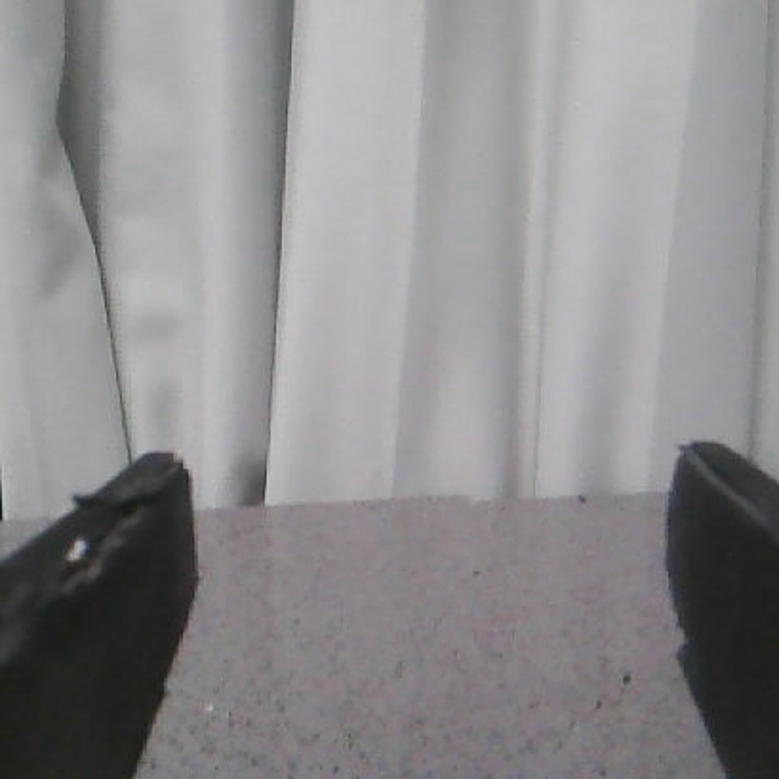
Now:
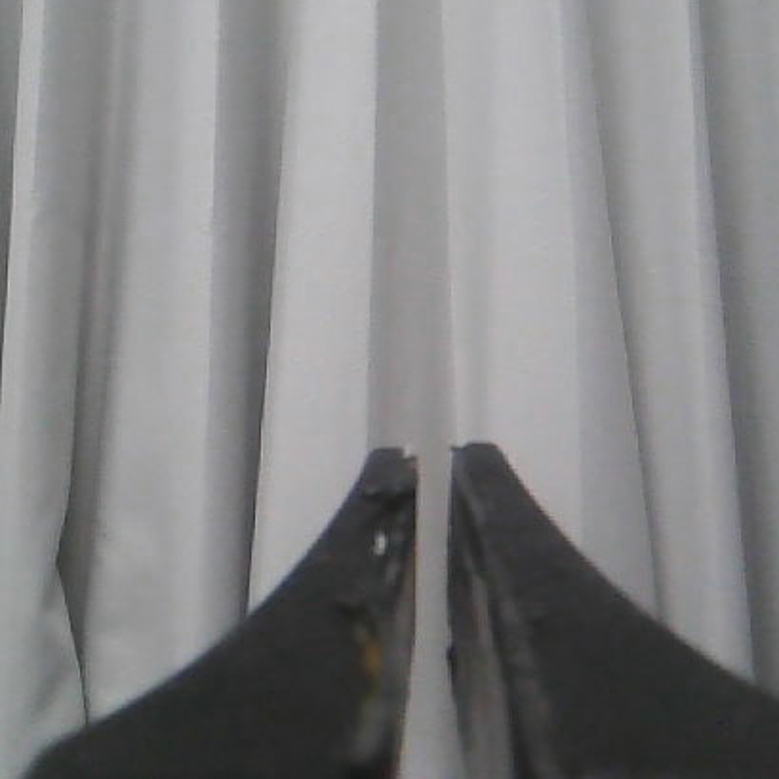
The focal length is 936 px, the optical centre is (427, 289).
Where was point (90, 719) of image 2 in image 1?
[109, 309]
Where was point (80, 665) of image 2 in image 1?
[96, 247]
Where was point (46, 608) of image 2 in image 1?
[46, 176]
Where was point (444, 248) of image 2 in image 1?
out of view
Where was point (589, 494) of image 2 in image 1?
[701, 84]
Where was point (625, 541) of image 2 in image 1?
[736, 146]
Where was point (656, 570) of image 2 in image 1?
[764, 184]
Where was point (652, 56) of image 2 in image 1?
out of view
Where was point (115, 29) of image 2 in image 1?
out of view
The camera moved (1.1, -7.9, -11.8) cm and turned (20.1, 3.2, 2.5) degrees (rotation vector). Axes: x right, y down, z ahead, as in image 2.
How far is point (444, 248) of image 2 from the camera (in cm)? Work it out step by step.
Match in image 1: out of view, so can't triangulate
Estimated depth ≈ 75.2 cm
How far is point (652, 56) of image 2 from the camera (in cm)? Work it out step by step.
Match in image 1: out of view, so can't triangulate
Estimated depth ≈ 80.6 cm
